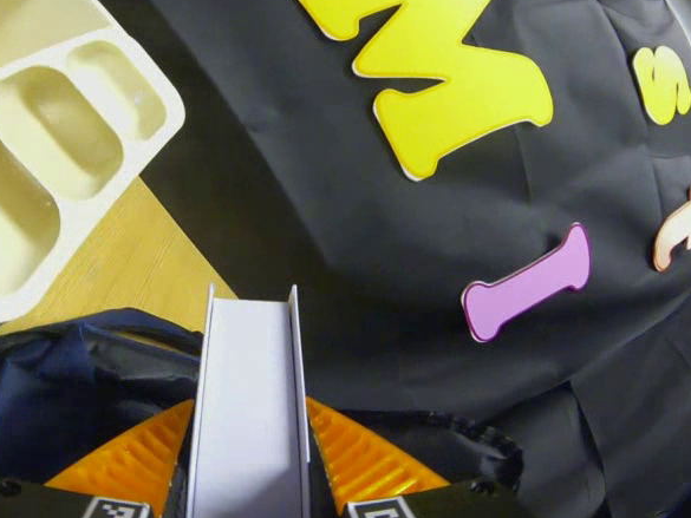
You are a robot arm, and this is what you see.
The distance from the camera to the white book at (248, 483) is 9 cm.
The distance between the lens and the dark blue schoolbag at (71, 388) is 20 cm.
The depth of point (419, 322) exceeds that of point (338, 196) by 13 cm.
